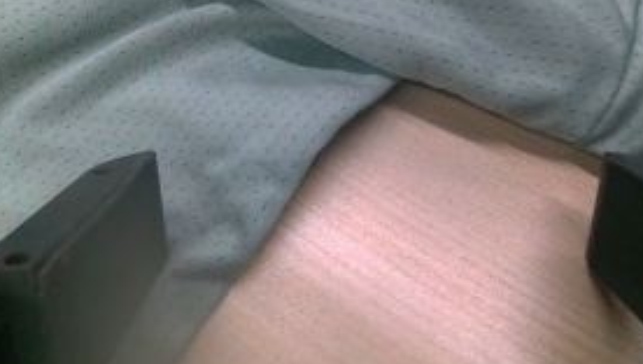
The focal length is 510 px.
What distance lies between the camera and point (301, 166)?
4.26 inches

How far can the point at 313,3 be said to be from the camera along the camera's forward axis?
0.124 meters

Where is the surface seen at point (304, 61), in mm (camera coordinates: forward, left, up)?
(124, 4, 30)

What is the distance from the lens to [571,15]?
0.124 meters

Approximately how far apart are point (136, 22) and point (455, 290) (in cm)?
10.1

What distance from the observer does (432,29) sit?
5.08 inches

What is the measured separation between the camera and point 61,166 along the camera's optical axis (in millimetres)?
99

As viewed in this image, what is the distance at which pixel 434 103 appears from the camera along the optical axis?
0.130 m

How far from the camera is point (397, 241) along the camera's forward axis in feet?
0.396

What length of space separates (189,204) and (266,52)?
45 mm

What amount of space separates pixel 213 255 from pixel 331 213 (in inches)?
1.32

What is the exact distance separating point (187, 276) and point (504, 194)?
0.077 meters

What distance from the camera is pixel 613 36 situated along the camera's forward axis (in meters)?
0.126

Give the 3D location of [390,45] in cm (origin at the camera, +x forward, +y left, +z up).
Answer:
(11.9, -1.6, 3.3)

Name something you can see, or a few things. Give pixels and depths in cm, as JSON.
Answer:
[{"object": "cloth", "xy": [189, 43], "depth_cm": 12.3}]
